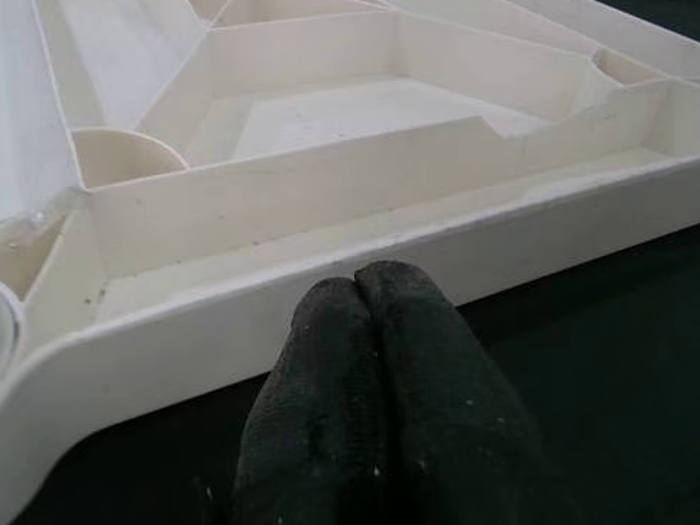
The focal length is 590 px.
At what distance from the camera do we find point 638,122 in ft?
0.737

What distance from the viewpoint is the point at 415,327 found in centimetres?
7.4

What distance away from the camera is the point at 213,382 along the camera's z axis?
0.129 m

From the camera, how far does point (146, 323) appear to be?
0.367ft

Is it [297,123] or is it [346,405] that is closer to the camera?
[346,405]

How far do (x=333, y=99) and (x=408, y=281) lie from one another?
0.185m

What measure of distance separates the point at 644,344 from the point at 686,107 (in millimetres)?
108

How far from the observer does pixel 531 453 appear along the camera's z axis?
0.195ft

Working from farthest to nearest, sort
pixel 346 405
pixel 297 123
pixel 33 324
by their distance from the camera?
pixel 297 123, pixel 33 324, pixel 346 405

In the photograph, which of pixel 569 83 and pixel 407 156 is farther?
pixel 569 83

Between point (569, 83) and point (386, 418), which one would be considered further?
point (569, 83)

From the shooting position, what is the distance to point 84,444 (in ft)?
0.401

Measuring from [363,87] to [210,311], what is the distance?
178mm

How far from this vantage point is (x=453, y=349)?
70mm

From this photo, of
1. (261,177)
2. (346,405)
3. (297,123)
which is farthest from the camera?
(297,123)

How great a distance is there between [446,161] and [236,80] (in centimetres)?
10.6

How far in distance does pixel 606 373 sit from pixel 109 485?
0.399ft

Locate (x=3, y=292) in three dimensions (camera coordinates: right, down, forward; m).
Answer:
(-0.065, 0.006, 0.108)

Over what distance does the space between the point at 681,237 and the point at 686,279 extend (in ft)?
0.060

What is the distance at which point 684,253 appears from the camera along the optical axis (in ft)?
0.638

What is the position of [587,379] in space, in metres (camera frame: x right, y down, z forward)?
(0.060, 0.030, 0.154)

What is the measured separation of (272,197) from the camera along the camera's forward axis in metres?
0.161

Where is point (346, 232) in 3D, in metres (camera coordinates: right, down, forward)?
(-0.002, -0.009, 0.179)
